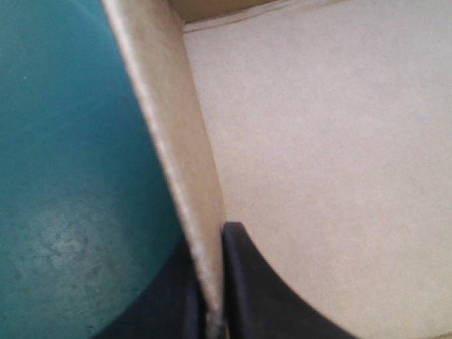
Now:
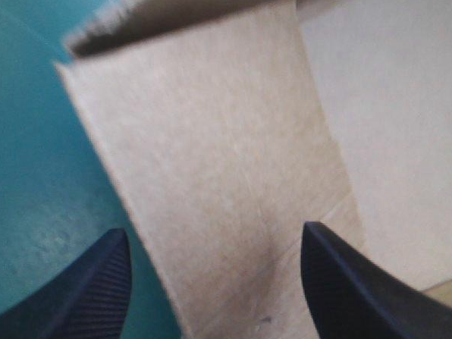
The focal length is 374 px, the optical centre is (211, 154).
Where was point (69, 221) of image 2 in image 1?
[89, 221]
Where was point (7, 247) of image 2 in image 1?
[13, 246]
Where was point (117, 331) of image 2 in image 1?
on the gripper
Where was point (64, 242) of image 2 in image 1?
[82, 247]
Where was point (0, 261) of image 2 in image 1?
[3, 262]
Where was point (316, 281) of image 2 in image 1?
on the gripper
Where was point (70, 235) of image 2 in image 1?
[89, 239]
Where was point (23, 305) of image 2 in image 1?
on the gripper
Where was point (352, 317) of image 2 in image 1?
on the gripper
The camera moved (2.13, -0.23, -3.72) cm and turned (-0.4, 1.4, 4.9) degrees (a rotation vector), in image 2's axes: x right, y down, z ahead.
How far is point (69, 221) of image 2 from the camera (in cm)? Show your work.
In image 1: (89, 221)
Lens distortion: small
Corrected for the turn = (89, 221) rotated by (0.4, -1.4, -4.9) degrees = (85, 229)
Disparity in x = 85 − 69 = 16 px
Pixels from centre = 85 − 211 = -126 px
Depth = (focal length × move right − pixels from centre × move ahead) ÷ disparity = (374 × 2.13 − (-126) × (-3.72)) ÷ 16 = (796.62 − 468.72) ÷ 16 = 327.9 ÷ 16 = 20.5 cm
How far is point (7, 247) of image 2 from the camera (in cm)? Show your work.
In image 1: (13, 246)
Lens distortion: small
Corrected for the turn = (13, 246) rotated by (0.4, -1.4, -4.9) degrees = (10, 262)
Disparity in y = 262 − 247 = 15 px
Pixels from centre = 262 − 154 = 108 px
Depth = (focal length × move down − pixels from centre × move ahead) ÷ disparity = (374 × (-0.23) − 108 × (-3.72)) ÷ 15 = (-86.02 − (-401.76)) ÷ 15 = 315.74 ÷ 15 = 21.0 cm
